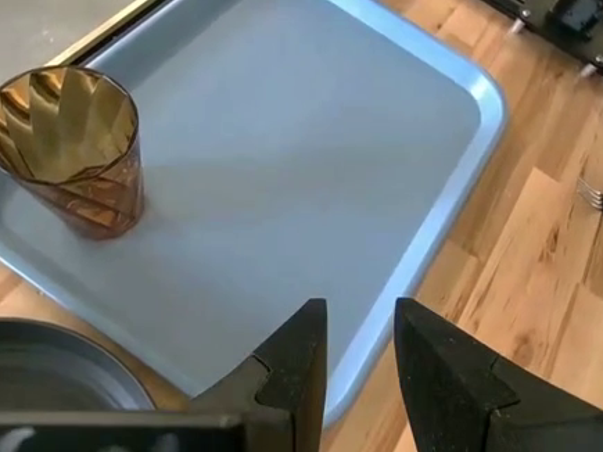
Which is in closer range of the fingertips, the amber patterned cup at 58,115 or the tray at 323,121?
The amber patterned cup.
